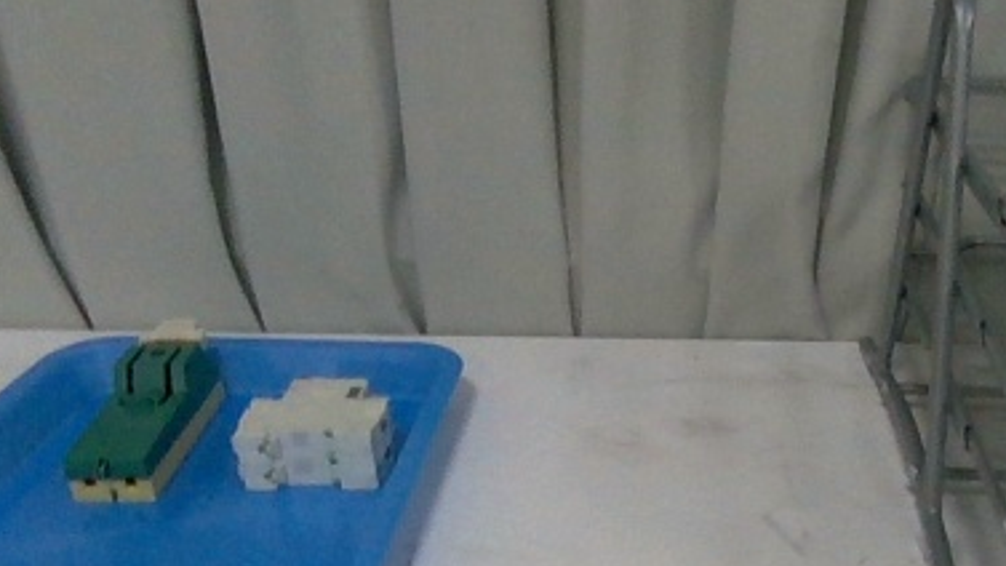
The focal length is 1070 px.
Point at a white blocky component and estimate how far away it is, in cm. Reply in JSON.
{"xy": [324, 433], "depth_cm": 58.1}
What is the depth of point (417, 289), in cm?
75.5
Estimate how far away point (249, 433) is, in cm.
58.1
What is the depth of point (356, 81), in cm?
65.4
